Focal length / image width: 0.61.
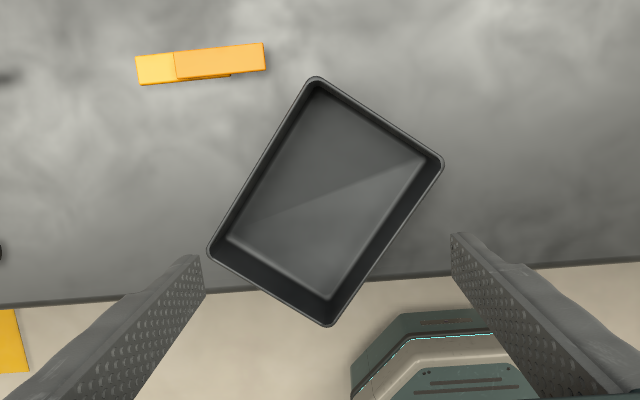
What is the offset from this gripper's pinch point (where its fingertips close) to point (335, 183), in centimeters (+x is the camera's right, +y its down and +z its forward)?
(1.0, -4.7, 10.7)

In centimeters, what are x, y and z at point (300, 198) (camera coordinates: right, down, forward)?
(-1.6, -0.1, 31.6)

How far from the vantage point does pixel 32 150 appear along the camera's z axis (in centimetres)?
32.0

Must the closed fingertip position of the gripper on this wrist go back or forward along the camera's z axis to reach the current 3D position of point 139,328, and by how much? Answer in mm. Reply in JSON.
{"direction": "back", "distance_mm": 64}

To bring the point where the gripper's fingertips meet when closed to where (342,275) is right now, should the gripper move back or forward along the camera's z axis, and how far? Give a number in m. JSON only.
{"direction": "forward", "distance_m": 0.121}

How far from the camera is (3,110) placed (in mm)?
315

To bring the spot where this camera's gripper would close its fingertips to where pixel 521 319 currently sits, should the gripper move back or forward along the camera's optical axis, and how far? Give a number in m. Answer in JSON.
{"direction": "back", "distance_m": 0.081}

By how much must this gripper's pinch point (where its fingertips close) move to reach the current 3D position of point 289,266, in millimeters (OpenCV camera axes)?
(-28, 21, 122)

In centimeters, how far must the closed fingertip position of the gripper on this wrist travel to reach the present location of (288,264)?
12.6

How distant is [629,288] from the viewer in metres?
1.153

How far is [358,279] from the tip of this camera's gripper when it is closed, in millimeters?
94

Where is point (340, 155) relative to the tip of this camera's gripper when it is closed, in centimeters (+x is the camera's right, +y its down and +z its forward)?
(1.3, -6.9, 10.3)

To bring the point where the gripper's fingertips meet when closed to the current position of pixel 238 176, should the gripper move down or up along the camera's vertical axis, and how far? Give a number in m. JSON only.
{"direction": "up", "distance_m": 0.053}

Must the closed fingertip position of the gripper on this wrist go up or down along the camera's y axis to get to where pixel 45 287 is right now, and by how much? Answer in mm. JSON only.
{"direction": "down", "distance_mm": 42}

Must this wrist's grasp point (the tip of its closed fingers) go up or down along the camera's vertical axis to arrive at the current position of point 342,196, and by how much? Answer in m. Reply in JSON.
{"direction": "up", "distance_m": 0.037}

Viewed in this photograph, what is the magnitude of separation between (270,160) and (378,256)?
4.36 inches

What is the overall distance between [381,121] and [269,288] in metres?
0.144

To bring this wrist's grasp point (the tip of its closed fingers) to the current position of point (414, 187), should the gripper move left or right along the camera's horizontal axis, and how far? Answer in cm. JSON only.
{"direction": "right", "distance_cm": 6.9}

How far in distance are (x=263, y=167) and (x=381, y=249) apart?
10.7 cm

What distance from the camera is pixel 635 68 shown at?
0.961 ft
